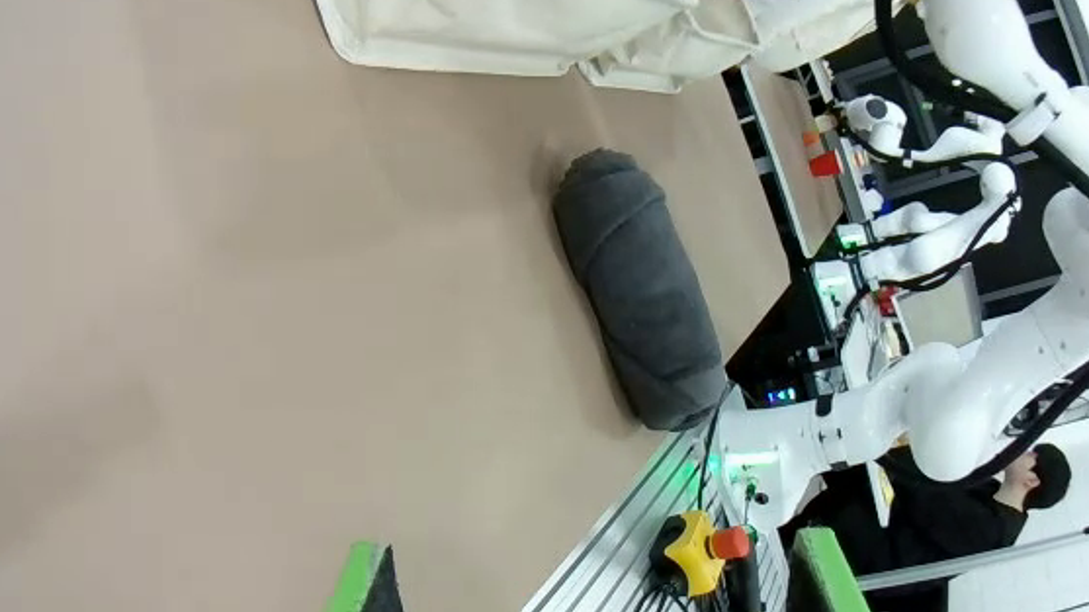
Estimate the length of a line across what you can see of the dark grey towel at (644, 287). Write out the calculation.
True size ≈ 7.8 cm
Endpoints: (594, 308), (693, 268)
Size in the image = √((693 − 594)² + (308 − 268)²) = 107 px
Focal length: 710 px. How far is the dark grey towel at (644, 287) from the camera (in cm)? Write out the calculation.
Distance = focal length × true size ÷ size in the image = 710 × 7.8 ÷ 107 = 51.8 cm
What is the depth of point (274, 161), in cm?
29.8
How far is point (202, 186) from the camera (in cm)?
26.0
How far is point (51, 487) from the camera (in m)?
0.183
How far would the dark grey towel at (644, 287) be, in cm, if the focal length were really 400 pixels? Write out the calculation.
Distance = focal length × true size ÷ size in the image = 400 × 7.8 ÷ 107 = 29.2 cm
